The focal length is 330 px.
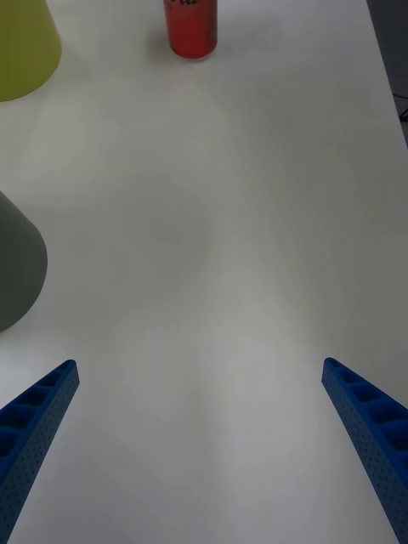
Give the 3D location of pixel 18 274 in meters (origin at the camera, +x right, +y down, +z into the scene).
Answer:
(-0.178, 0.001, 0.321)

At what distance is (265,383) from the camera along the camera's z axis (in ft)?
1.09

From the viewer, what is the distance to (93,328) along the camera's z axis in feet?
1.17

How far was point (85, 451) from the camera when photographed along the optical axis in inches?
12.85

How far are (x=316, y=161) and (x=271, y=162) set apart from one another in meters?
0.05

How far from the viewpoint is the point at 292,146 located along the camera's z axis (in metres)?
0.40

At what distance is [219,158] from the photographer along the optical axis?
39.9 cm

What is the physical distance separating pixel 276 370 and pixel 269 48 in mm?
410

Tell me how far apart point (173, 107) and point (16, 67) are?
199 millimetres

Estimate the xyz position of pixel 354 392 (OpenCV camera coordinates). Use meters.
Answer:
(0.062, 0.048, 0.135)

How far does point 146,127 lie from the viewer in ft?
1.37

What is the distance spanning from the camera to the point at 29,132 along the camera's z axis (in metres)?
0.43

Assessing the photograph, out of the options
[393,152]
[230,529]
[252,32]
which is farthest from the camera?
[252,32]

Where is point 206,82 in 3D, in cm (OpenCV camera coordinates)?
(0.4, -25.0, 43.2)

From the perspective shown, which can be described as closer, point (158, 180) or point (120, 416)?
point (120, 416)

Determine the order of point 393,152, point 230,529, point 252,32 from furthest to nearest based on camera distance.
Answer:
point 252,32, point 393,152, point 230,529

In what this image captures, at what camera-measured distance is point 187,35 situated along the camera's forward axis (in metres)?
0.40

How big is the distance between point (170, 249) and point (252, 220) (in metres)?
0.10

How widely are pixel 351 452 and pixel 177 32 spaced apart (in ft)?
1.66

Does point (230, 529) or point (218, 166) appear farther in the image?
point (218, 166)

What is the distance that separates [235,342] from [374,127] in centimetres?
30.4

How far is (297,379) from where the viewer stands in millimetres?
330

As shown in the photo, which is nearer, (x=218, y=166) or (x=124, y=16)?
(x=218, y=166)
